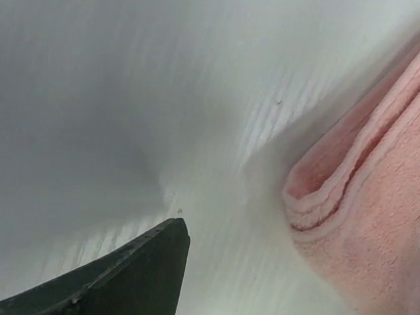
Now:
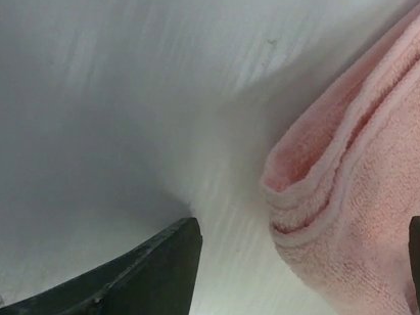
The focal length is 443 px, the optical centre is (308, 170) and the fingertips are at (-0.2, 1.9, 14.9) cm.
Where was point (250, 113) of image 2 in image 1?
[262, 162]
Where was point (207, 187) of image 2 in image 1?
[229, 219]
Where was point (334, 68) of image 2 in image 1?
[333, 119]
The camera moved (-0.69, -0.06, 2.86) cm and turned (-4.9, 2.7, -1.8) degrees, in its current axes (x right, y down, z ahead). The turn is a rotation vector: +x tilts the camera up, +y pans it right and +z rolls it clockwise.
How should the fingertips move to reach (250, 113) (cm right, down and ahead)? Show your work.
Match in image 1: (262, 162)
Lens distortion: small
Without the rotation = (262, 162) rotated by (4.9, -2.7, 1.8) degrees = (241, 122)
Parallax in x = 241 − 250 = -9 px, too small to triangulate
Estimated depth ≈ 14.4 cm
Right of the camera = (x − centre x) × depth ÷ focal length = (250 − 308) × 14.4 ÷ 443 = -1.9 cm
Down from the camera = (y − centre y) × depth ÷ focal length = (113 − 170) × 14.4 ÷ 443 = -1.9 cm
From the fingertips = (right, down, depth) − fingertips = (-1.9, -1.9, 14.4) − (-0.2, 1.9, 14.9) = (-1.7, -3.8, -0.5) cm
Would the fingertips close on that exact spot? no
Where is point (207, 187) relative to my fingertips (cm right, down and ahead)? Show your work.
Match in image 1: (229, 219)
Lens distortion: small
Without the rotation = (229, 219) rotated by (4.9, -2.7, 1.8) degrees = (207, 178)
Parallax in y = 178 − 187 = -9 px, too small to triangulate
Estimated depth ≈ 14.7 cm
Right of the camera = (x − centre x) × depth ÷ focal length = (207 − 308) × 14.7 ÷ 443 = -3.4 cm
Down from the camera = (y − centre y) × depth ÷ focal length = (187 − 170) × 14.7 ÷ 443 = 0.6 cm
From the fingertips = (right, down, depth) − fingertips = (-3.4, 0.6, 14.7) − (-0.2, 1.9, 14.9) = (-3.2, -1.3, -0.2) cm
Would the fingertips close on that exact spot? maybe
